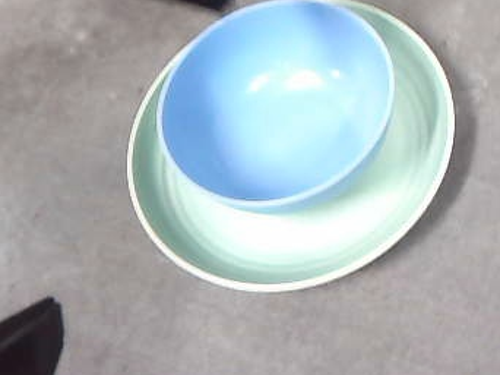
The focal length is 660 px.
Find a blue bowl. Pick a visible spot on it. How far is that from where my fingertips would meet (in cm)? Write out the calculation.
Where the fingertips would meet: at (309, 317), depth ≈ 12.3 cm
Blue bowl: at (278, 98), depth ≈ 43.4 cm
Forward = object depth - fingertip depth = 43.4 - 12.3 = 31.1 cm
Right of the fingertips ≈ -1.8 cm
Down from the fingertips ≈ -6.9 cm
Distance = sqrt(forward^2 + right^2 + down^2) = sqrt(31.1^2 + (-1.8)^2 + (-6.9)^2) = 31.9 cm
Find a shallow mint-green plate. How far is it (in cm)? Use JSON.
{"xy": [241, 249], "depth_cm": 39.1}
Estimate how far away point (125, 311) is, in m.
0.39
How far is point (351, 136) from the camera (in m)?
0.41
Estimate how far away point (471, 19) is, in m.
0.43
